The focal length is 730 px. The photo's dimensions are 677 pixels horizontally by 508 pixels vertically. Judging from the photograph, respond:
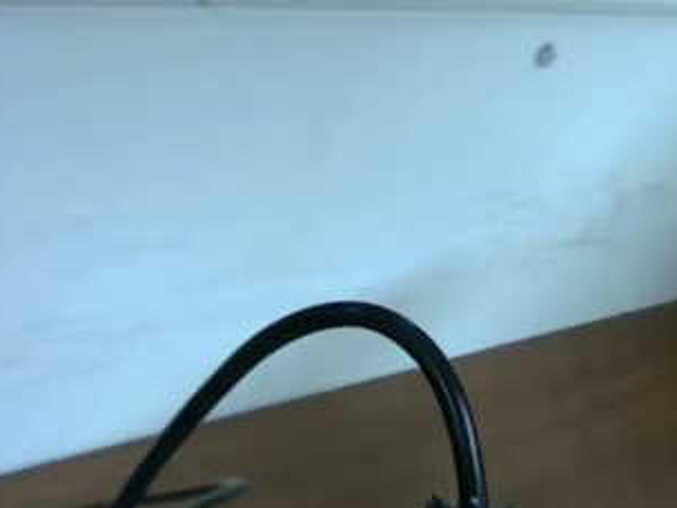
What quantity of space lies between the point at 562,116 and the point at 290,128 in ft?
0.733

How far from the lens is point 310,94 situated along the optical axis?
470 mm

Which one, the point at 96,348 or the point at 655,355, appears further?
the point at 655,355

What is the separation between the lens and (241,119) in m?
0.465

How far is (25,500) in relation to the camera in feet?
1.890

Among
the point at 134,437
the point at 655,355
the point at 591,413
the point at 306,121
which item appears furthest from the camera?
the point at 655,355

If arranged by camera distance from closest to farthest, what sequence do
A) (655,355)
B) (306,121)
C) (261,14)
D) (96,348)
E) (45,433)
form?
(261,14) < (306,121) < (96,348) < (45,433) < (655,355)

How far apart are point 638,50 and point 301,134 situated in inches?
10.76

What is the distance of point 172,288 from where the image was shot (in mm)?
535

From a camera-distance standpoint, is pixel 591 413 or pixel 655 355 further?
pixel 655 355

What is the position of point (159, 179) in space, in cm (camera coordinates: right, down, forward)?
(-10.5, -4.4, 47.3)

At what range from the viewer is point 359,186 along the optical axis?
533 mm

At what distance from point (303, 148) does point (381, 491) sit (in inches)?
11.65

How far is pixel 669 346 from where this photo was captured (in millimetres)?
781

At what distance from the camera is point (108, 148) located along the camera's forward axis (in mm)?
449

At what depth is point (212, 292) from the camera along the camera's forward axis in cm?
55.2

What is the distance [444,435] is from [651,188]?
1.021 ft

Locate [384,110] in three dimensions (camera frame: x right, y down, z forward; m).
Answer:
(0.032, -0.096, 0.497)

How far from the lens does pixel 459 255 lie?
62.7 cm

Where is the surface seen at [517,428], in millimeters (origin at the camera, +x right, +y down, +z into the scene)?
(171, 167, 668)

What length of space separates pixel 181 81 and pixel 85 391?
25.8cm

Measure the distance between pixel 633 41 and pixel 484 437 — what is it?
1.210 feet
